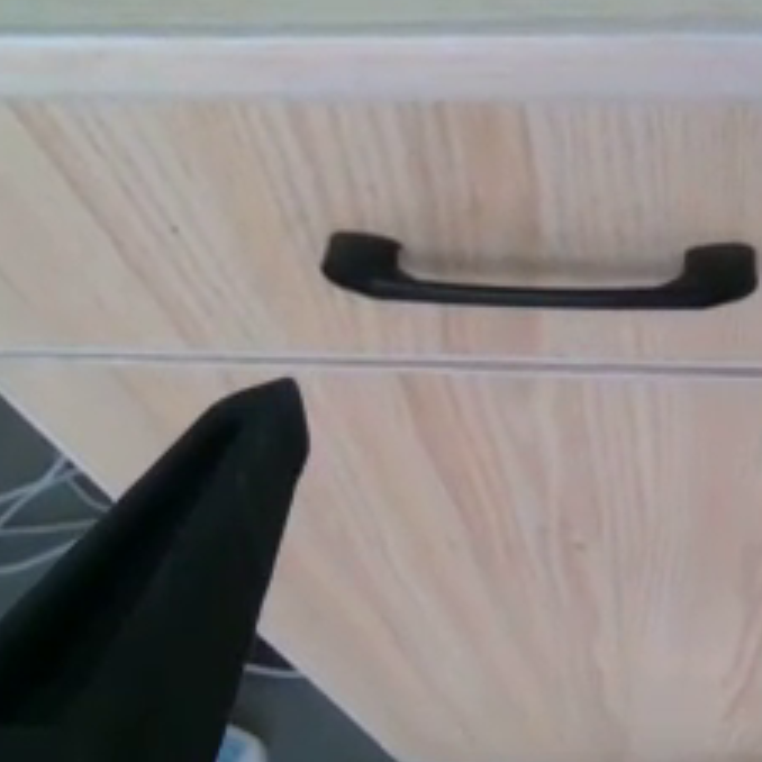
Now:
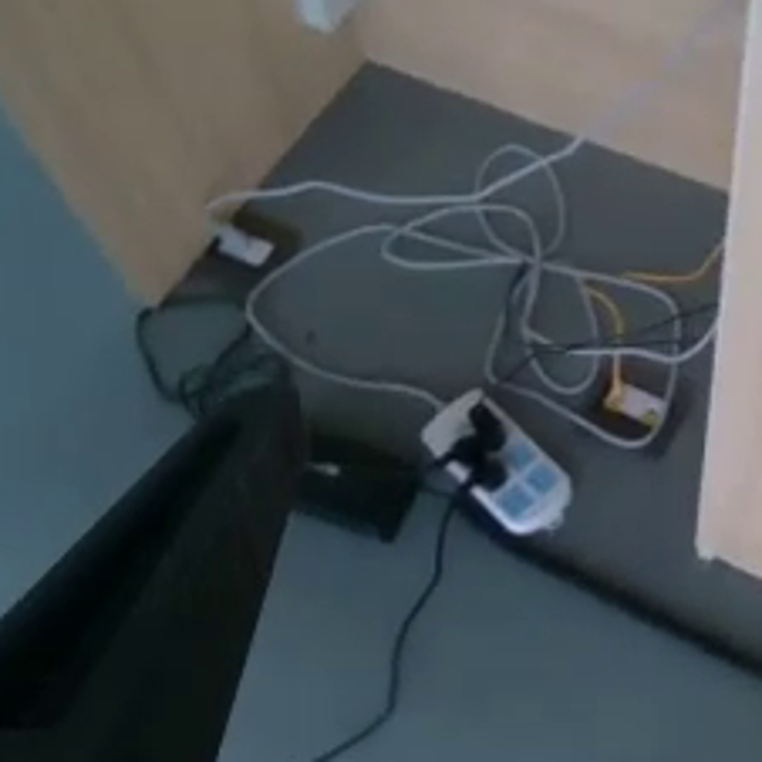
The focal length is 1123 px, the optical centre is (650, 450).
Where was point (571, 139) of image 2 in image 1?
hidden
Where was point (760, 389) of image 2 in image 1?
[338, 659]
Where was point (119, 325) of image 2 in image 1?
out of view
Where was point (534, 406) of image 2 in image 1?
hidden
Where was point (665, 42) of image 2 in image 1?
hidden
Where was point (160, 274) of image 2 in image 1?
out of view
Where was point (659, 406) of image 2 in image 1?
hidden
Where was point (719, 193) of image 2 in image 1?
hidden
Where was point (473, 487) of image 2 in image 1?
out of view
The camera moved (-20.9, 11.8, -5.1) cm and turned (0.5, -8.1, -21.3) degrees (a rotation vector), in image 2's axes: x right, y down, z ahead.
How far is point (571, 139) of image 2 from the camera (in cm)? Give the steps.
Same point in image 1: hidden, so can't triangulate
Depth by eye ~ 129.5 cm
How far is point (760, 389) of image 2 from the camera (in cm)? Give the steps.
Same point in image 1: (338, 659)
Lens distortion: small
With the camera's turn undone = (338, 659) rotated by (-0.5, 8.1, 21.3) degrees = (446, 567)
Shift in x = 446 - 760 = -314 px
Pixels from centre = 446 - 650 = -204 px
Depth = (focal length * move right - pixels from centre * move ahead) / shift = (1123 * (-20.9) - (-204) * (-5.1)) / (-314) = (-23470.7 - 1040.4) / (-314) = -24511.1 / (-314) = 78.1 cm
